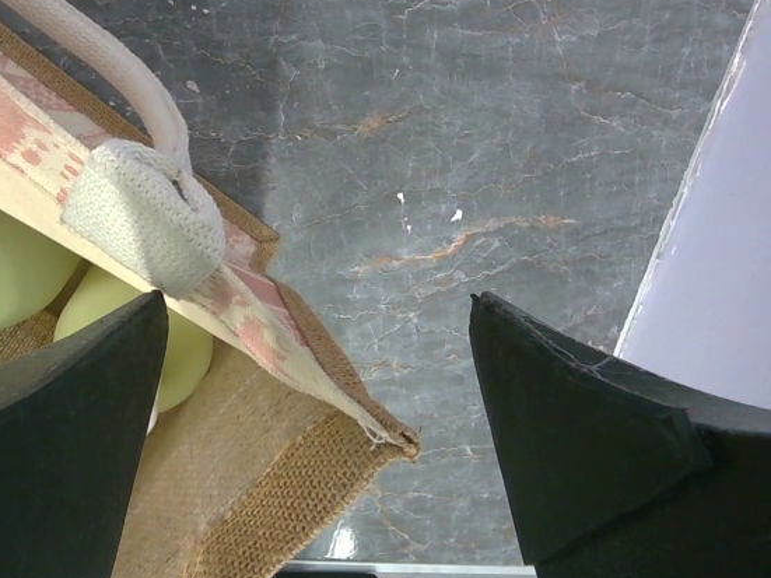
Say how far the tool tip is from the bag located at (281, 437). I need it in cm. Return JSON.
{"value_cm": 5.6}

